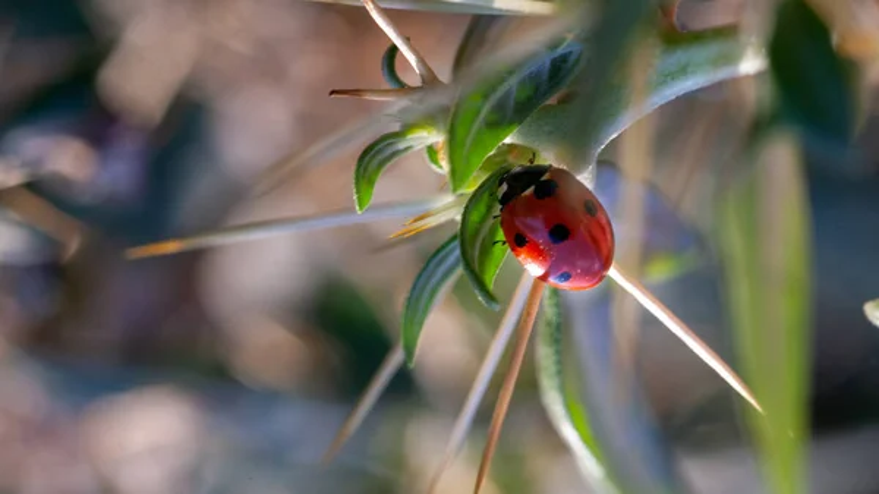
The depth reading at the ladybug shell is 0.063 metres.
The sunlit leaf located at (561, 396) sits 0.073 metres from the camera.
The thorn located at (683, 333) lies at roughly 0.064 metres from the camera.
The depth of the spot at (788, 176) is 0.077 metres.
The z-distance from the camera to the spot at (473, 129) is 0.056 metres.
